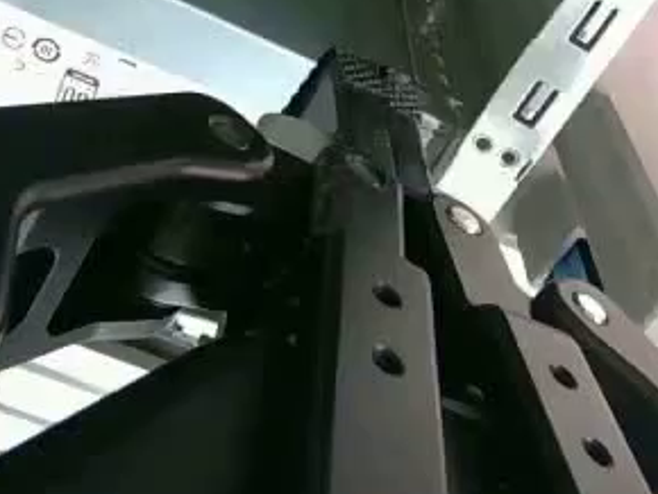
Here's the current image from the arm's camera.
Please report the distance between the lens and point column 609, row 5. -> 0.188 metres
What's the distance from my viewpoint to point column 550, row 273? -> 0.399 metres
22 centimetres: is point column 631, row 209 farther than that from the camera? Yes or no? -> Yes
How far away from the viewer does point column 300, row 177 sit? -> 0.126 metres
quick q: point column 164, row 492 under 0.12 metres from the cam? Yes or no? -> Yes
